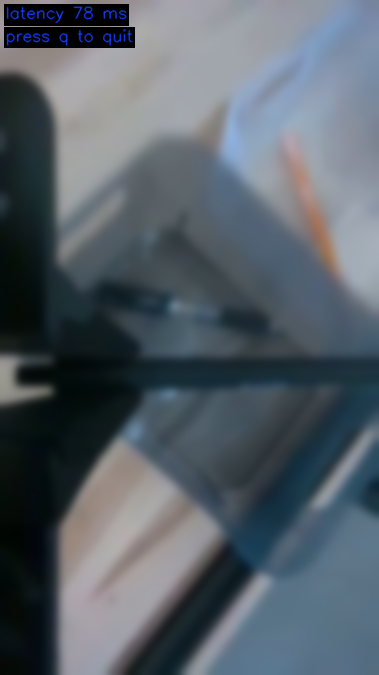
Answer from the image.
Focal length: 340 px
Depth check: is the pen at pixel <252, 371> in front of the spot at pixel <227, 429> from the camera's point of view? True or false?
true
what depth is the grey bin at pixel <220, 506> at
roughly 0.237 metres
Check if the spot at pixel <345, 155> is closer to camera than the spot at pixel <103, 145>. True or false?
false
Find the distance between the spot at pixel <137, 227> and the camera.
roughly 0.245 metres
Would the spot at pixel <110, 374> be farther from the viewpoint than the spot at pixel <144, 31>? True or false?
false
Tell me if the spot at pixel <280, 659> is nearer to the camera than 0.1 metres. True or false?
false
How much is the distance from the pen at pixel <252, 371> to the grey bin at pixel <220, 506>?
roughly 0.164 metres
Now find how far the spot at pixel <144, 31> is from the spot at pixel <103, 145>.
roughly 0.101 metres
